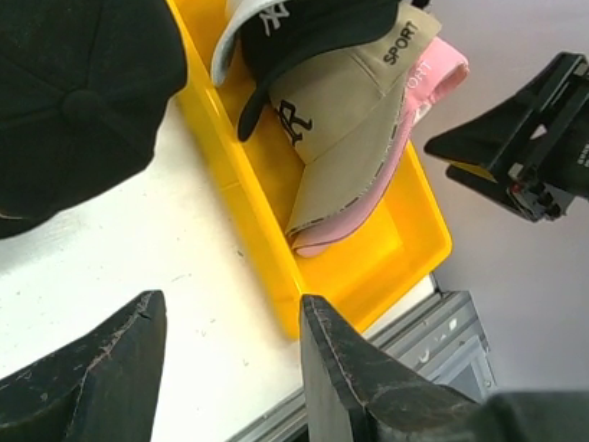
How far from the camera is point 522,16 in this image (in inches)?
25.45

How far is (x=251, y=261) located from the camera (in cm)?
56.8

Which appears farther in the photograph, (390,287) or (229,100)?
(390,287)

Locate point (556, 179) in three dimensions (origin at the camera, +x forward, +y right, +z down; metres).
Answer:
(0.415, 0.185, -0.029)

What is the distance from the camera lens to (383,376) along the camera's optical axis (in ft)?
0.293

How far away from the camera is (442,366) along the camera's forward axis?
73.9 centimetres

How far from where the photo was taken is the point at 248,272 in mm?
564

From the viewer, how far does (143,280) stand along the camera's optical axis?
0.488 meters

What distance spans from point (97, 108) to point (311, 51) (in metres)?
0.226

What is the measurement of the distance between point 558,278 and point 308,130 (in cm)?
38.7

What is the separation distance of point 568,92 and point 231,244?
0.313 metres

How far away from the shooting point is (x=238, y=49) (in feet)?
1.925

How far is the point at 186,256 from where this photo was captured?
0.520 metres

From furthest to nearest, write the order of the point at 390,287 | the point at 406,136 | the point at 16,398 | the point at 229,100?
the point at 390,287, the point at 229,100, the point at 406,136, the point at 16,398

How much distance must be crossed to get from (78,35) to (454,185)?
23.79 inches

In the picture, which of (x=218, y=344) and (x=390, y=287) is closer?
(x=218, y=344)

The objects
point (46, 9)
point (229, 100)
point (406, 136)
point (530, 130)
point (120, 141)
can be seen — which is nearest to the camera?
point (46, 9)

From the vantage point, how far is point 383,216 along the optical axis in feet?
2.330

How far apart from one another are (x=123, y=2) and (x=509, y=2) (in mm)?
531

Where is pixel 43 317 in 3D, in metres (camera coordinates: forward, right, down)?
(0.426, -0.196, 0.075)

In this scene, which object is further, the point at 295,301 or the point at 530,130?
the point at 295,301

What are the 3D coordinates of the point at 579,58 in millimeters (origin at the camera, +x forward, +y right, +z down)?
(408, 196, -112)

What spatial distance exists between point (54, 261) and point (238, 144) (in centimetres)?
18.6
